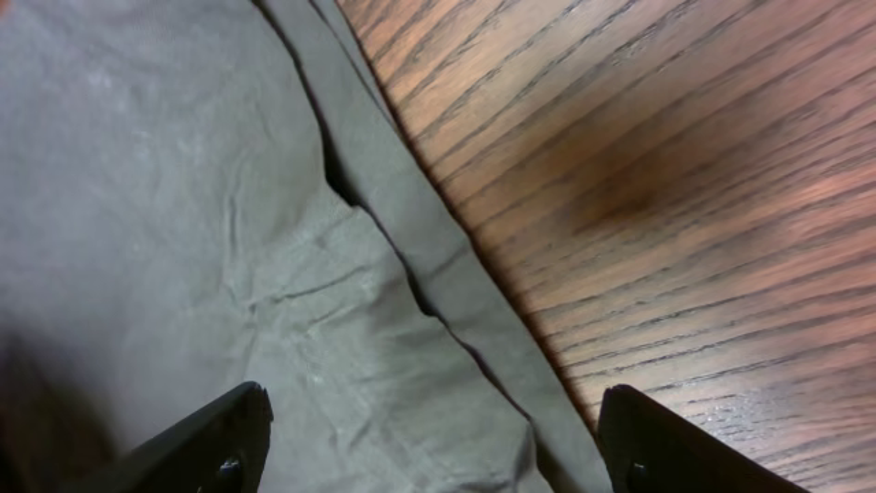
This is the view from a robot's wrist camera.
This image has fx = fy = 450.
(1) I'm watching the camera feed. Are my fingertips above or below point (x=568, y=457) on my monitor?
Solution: Above.
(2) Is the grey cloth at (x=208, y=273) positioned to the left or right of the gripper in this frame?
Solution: Left.
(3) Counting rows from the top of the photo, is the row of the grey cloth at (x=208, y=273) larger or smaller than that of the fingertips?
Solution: Smaller.
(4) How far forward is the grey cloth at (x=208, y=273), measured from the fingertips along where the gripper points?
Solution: 3.8 inches.
